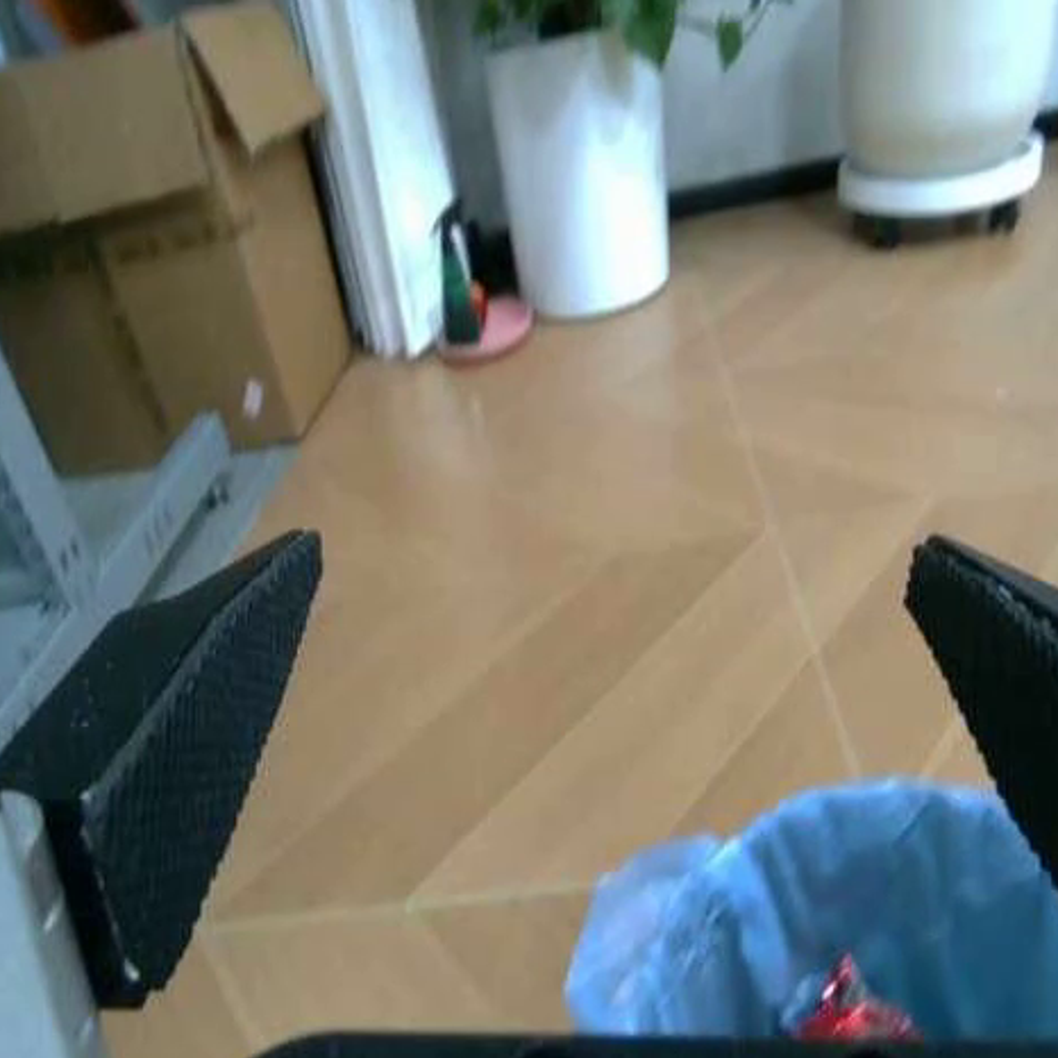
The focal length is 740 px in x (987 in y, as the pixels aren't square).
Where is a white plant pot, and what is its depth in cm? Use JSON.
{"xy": [573, 101], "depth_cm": 143.5}
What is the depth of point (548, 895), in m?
0.648
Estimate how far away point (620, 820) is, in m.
0.690
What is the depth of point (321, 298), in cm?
155.9
